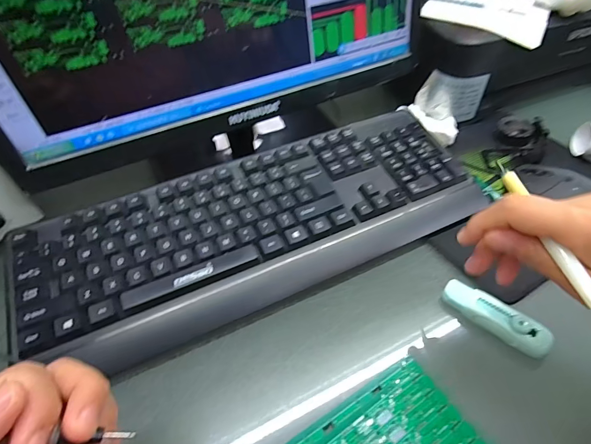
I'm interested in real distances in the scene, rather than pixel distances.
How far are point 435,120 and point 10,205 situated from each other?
1.548ft

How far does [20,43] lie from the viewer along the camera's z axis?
288mm

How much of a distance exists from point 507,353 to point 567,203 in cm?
15.3

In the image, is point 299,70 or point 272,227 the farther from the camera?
point 299,70

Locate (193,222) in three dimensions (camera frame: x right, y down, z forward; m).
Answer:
(-0.092, 0.001, 0.345)

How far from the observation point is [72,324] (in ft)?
0.96

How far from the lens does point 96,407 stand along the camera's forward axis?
0.601ft

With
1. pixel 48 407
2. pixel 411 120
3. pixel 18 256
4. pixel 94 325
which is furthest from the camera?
pixel 411 120

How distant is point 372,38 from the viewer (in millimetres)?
410

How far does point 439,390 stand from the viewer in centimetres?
26.8

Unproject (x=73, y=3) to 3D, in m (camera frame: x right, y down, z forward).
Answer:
(-0.163, -0.161, 0.286)

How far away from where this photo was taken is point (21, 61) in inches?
11.60

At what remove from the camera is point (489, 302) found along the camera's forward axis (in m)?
0.30

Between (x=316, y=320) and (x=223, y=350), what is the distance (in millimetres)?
79

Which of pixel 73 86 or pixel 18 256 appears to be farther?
pixel 73 86

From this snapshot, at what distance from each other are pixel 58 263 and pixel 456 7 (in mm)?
501

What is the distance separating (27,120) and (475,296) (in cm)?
39.6

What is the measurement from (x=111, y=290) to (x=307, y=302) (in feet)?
0.52

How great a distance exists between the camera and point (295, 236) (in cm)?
33.7

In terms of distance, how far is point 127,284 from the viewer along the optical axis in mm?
311

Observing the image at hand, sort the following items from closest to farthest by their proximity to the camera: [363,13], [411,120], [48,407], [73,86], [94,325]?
[48,407] → [94,325] → [363,13] → [411,120] → [73,86]

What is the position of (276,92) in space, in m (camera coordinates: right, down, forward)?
(-0.020, -0.139, 0.401)

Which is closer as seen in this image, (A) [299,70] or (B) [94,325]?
(B) [94,325]
